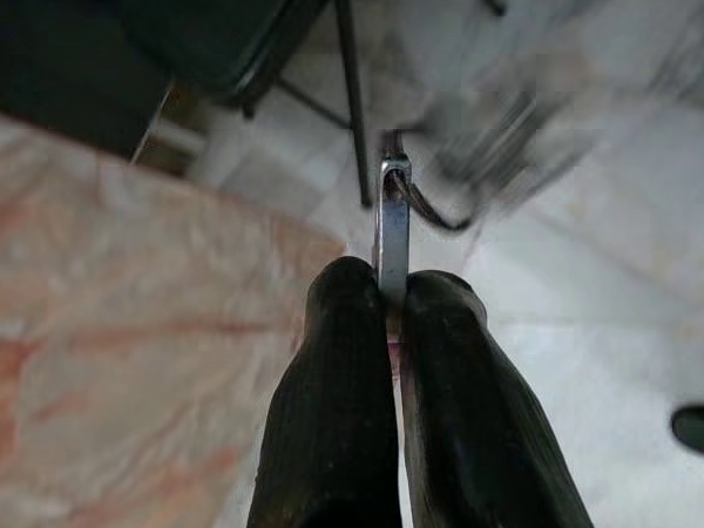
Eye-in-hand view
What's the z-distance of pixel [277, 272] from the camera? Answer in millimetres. 569 mm.
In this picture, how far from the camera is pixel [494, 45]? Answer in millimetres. 863 mm.
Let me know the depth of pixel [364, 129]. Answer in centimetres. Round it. 84 cm.
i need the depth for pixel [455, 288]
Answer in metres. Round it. 0.09 m.
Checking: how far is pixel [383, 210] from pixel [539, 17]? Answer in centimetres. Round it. 93 cm.
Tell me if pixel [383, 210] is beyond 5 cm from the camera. Yes.
